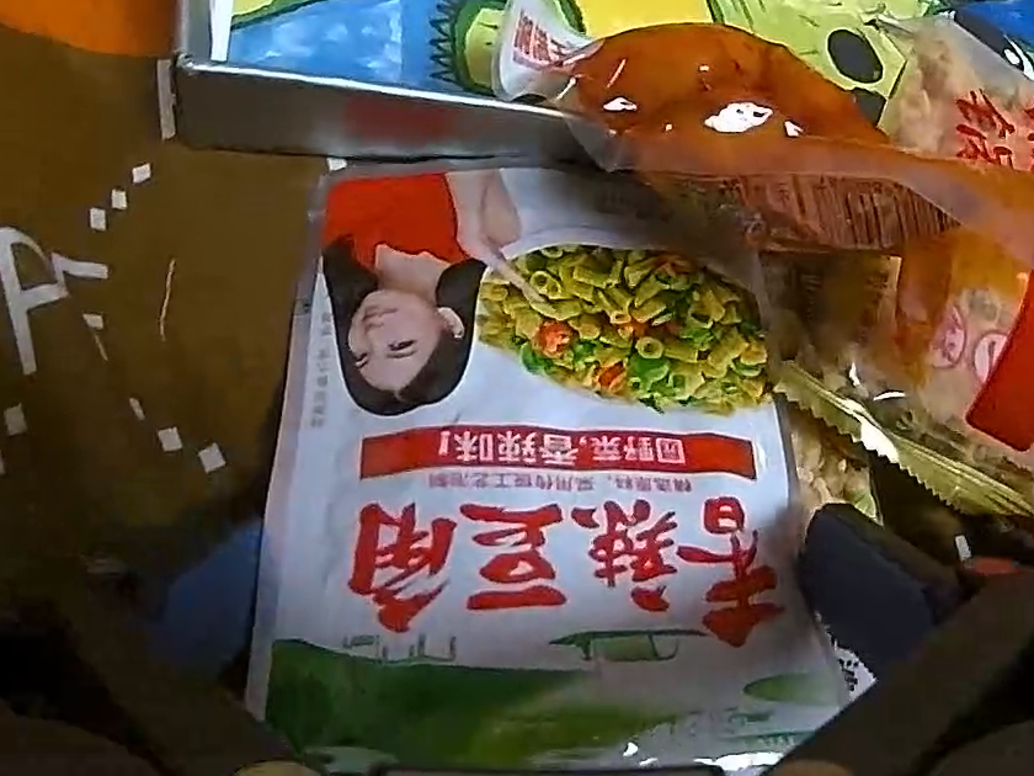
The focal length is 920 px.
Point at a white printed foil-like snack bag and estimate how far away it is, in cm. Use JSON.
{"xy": [536, 531], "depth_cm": 14.1}
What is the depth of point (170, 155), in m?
0.180
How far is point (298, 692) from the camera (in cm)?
12.2
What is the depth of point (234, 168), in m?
0.183
